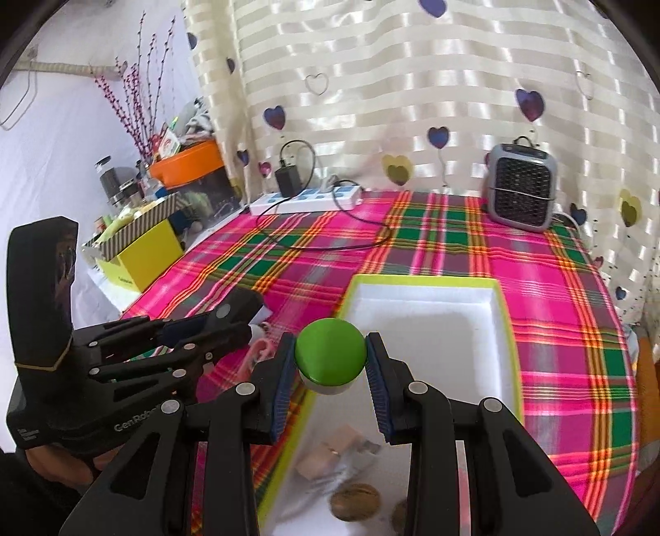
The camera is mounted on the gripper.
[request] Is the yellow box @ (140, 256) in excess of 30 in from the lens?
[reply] no
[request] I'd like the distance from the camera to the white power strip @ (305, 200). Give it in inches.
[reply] 19.9 in
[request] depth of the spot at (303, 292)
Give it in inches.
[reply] 12.3 in
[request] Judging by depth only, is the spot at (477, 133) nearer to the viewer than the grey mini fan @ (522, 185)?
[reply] no
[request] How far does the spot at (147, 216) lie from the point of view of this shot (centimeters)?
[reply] 40.9 cm
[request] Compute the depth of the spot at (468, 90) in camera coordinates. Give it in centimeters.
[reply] 29.8 cm
